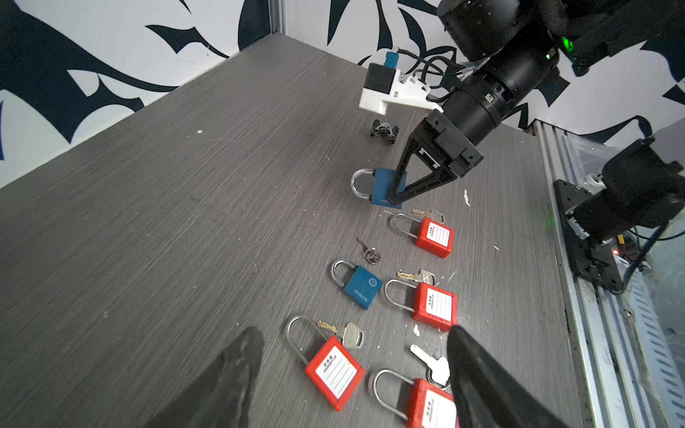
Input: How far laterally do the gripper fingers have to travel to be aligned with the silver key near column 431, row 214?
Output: It's 13.1 centimetres to the right.
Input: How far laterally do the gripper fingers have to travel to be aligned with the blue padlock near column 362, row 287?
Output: It's 1.6 centimetres to the right.
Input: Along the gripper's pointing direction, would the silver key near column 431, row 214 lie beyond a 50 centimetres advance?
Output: no
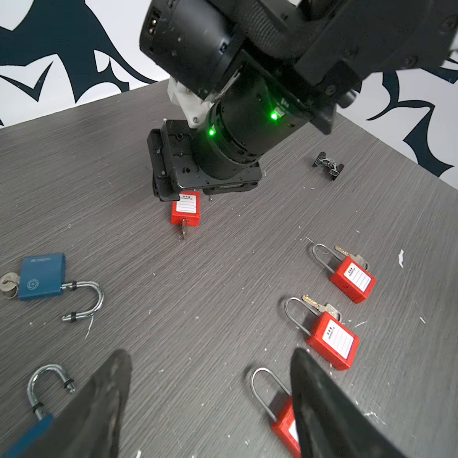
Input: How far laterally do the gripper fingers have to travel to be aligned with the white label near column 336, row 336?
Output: It's 15.0 centimetres to the right.
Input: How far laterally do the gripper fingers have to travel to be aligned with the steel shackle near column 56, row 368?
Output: It's 14.0 centimetres to the left.
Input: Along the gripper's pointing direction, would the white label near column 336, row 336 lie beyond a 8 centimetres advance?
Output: yes
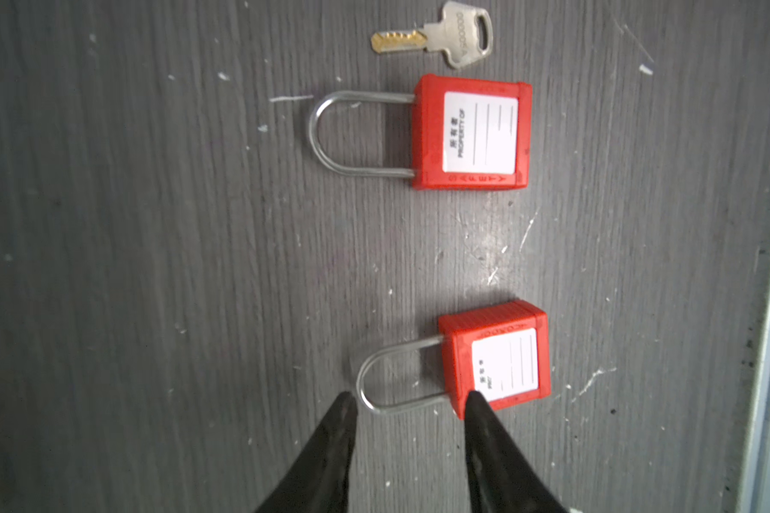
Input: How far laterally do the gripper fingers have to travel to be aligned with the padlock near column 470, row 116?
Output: It's 2.5 centimetres to the right.
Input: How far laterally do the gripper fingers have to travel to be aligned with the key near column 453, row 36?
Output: It's 2.1 centimetres to the right.
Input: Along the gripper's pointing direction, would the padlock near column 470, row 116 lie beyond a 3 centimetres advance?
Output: yes
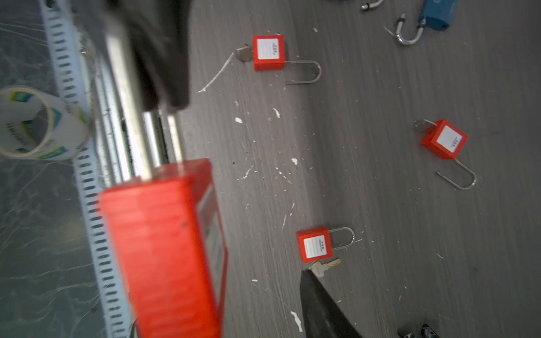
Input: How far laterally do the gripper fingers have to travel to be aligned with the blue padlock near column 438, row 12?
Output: It's 27.0 centimetres to the right.
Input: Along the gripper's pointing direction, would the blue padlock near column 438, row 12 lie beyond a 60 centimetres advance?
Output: no
